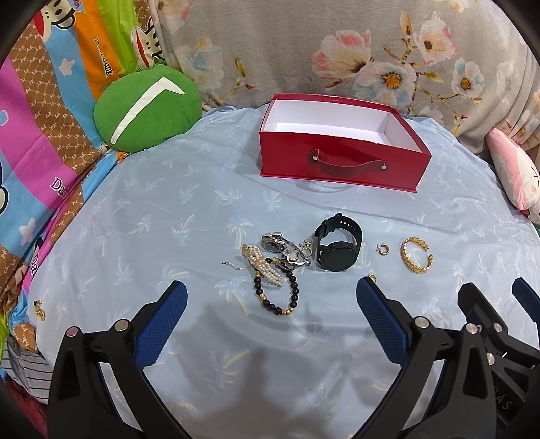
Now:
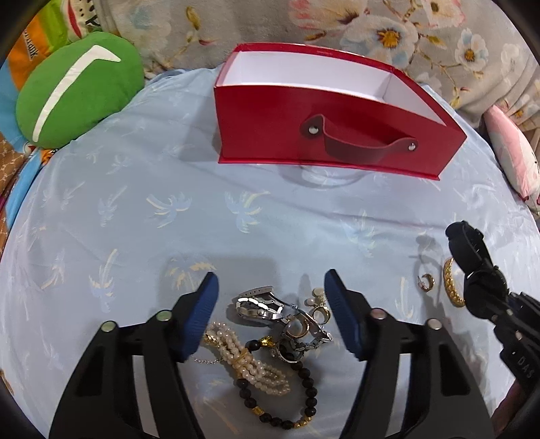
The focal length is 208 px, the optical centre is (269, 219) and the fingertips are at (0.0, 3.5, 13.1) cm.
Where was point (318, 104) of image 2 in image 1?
[317, 143]
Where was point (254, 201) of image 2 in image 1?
[278, 196]
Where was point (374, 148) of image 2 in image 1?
[348, 168]
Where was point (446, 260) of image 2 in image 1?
[404, 241]
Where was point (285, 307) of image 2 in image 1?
[288, 243]
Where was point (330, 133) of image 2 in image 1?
[322, 159]
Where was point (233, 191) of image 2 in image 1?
[267, 191]
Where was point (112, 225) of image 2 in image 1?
[191, 203]
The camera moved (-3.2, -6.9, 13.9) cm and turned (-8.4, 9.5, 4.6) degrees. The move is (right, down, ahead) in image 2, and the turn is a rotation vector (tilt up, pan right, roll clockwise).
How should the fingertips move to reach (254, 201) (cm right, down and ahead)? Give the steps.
Match in image 1: (278, 196)
Lens distortion: small
Without the rotation = (278, 196) rotated by (8.4, -9.5, -4.6) degrees = (240, 165)
Parallax in y = 165 - 201 = -36 px
Pixels from centre = 165 - 219 = -54 px
Depth = (focal length * move down - pixels from centre * move ahead) / parallax = (208 * (-6.9) - (-54) * 13.9) / (-36) = (-1435.2 - (-750.6)) / (-36) = -684.6 / (-36) = 19.0 cm
Right of the camera = (x - centre x) * depth / focal length = (254 - 269) * 19.0 / 208 = -1.4 cm
Down from the camera = (y - centre y) * depth / focal length = (201 - 219) * 19.0 / 208 = -1.6 cm
Offset = (right, down, depth) - fingertips = (-1.4, -1.6, 19.0) - (0.0, 3.5, 13.1) = (-1.4, -5.1, 5.9) cm
Between the fingers? no
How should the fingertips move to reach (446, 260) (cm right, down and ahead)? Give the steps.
Match in image 1: (404, 241)
Lens distortion: too large to triangulate
Depth by eye ≈ 16.4 cm
Right of the camera ≈ 19.5 cm
Down from the camera ≈ 4.6 cm
Offset = (right, down, depth) - fingertips = (19.5, 4.6, 16.4) - (0.0, 3.5, 13.1) = (19.5, 1.1, 3.3) cm
Between the fingers? no
